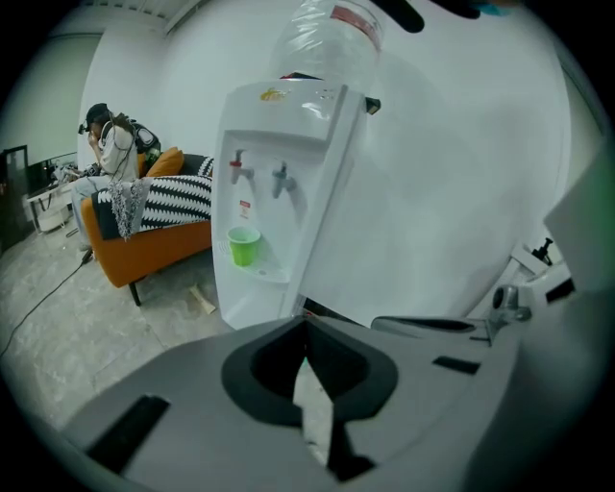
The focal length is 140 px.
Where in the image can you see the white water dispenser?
(279, 192)

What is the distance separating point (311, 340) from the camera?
0.091m

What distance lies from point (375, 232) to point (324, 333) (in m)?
0.505

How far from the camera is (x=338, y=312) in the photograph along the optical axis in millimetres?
706

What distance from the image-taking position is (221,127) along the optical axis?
243 millimetres

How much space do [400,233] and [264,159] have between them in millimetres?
491

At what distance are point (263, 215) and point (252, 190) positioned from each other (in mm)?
65

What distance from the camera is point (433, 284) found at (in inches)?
18.61

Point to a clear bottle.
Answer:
[327, 39]

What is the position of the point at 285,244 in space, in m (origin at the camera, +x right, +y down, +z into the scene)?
(-0.046, -0.002, 0.328)

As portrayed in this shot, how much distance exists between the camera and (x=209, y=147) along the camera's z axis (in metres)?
0.683

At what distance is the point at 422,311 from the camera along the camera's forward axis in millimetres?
526

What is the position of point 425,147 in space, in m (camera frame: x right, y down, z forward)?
(0.389, -0.320, 0.339)

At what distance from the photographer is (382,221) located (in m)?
0.484

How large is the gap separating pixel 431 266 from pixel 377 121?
566 millimetres

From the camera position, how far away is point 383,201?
0.460 meters

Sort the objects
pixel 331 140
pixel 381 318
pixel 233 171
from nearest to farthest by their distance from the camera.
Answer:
pixel 381 318 < pixel 331 140 < pixel 233 171

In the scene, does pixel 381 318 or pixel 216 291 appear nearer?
pixel 381 318

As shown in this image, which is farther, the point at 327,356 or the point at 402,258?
the point at 402,258

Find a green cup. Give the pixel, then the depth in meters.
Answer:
(243, 246), 0.290 meters

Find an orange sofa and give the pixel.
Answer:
(153, 246)
